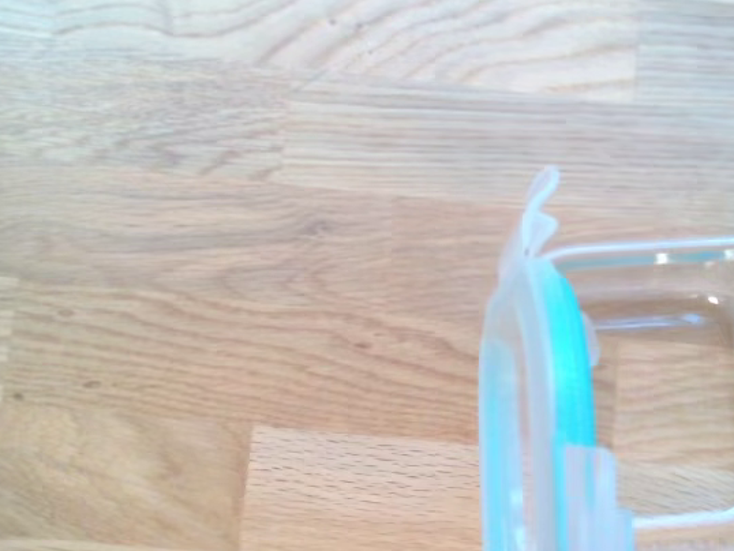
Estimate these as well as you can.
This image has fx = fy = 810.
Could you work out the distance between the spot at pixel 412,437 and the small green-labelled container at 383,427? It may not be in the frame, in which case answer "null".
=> null
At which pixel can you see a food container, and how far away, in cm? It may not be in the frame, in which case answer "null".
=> 719,394, 34.5 cm
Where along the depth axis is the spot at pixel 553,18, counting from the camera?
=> 35.8 cm
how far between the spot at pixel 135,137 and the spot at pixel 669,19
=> 23.8 cm
